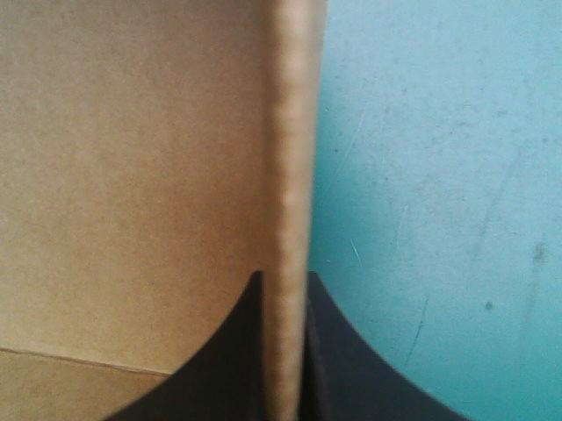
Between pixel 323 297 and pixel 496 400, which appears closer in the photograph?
pixel 323 297

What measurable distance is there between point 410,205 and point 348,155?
0.044m

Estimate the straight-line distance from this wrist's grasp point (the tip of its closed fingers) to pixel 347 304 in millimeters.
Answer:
134

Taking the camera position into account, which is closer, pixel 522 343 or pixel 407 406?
pixel 407 406

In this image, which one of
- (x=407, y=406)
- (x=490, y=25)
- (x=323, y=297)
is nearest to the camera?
(x=407, y=406)

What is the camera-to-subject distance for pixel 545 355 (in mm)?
236

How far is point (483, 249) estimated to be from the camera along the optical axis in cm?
23.7

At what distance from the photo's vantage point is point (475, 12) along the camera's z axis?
234 mm

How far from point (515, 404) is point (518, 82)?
175mm

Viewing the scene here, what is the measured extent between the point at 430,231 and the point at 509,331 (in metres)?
0.068

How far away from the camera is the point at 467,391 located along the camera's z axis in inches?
9.52

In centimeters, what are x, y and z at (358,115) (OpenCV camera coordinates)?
(4.4, -4.2, 24.2)

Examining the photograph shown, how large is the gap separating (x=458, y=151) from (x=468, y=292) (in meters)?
0.078

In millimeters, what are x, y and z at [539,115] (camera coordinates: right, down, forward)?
(137, -40, 232)

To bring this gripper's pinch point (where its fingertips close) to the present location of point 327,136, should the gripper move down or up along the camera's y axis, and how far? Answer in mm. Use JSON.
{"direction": "up", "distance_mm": 63}

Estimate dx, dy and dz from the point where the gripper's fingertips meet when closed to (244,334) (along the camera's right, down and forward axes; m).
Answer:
(-0.008, -0.004, -0.036)

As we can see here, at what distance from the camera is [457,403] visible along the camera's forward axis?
0.797 ft

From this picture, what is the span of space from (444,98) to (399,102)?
0.024 m

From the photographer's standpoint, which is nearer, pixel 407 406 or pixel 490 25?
pixel 407 406

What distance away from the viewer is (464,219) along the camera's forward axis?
238mm

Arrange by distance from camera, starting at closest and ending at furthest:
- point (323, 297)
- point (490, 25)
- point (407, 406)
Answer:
point (407, 406) < point (323, 297) < point (490, 25)

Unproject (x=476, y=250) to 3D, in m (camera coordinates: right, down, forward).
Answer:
(0.107, 0.033, 0.238)

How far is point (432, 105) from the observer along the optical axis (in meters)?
0.238

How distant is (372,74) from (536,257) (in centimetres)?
13.2

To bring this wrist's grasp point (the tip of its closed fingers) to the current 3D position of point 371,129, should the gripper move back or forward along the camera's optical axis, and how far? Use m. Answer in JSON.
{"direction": "forward", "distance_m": 0.119}

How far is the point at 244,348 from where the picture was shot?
0.265ft

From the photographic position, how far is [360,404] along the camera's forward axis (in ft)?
0.206
